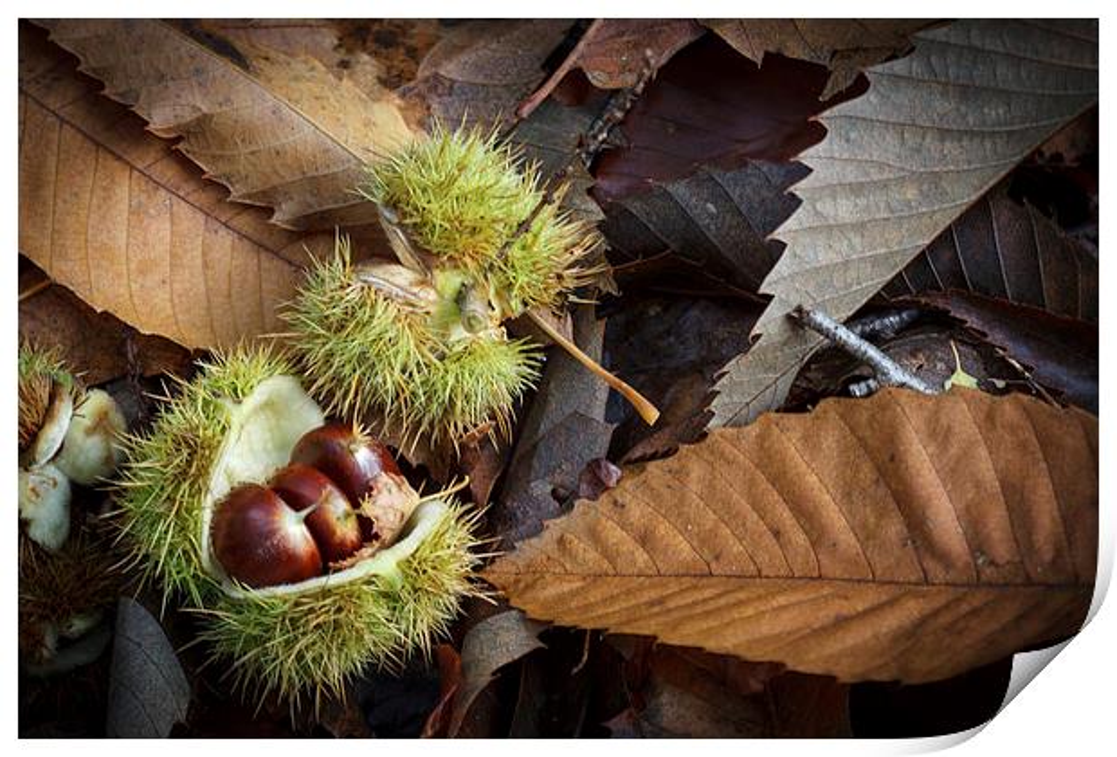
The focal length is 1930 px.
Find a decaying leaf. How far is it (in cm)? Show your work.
Position in the image: (842, 536)
Edge pixels: (485, 574), (1096, 509)
Size in pixels = √((1096 − 485)² + (574 − 509)²) = 614 px
Actual size ≈ 12.4 cm
Distance from the camera = focal length × actual size ÷ size in pixels = 1930 × 12.4 ÷ 614 = 39.0 cm
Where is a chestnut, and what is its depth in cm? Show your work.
Position in the image: (263, 538)
Edge pixels: (217, 505), (314, 575)
Size in pixels = √((314 − 217)² + (575 − 505)²) = 120 px
Actual size ≈ 2.5 cm
Distance from the camera = focal length × actual size ÷ size in pixels = 1930 × 2.5 ÷ 120 = 40.2 cm
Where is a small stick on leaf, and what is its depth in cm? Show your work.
Position in the image: (862, 350)
Edge pixels: (795, 309), (937, 393)
Size in pixels = √((937 − 795)² + (393 − 309)²) = 165 px
Actual size ≈ 3.5 cm
Distance from the camera = focal length × actual size ÷ size in pixels = 1930 × 3.5 ÷ 165 = 40.9 cm
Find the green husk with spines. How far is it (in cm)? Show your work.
Position in the image: (460, 253)
Edge pixels: (366, 415), (521, 159)
Size in pixels = √((521 − 366)² + (415 − 159)²) = 299 px
Actual size ≈ 6.4 cm
Distance from the camera = focal length × actual size ÷ size in pixels = 1930 × 6.4 ÷ 299 = 41.3 cm
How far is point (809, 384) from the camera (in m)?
0.420
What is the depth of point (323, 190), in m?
0.424
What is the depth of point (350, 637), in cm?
39.6
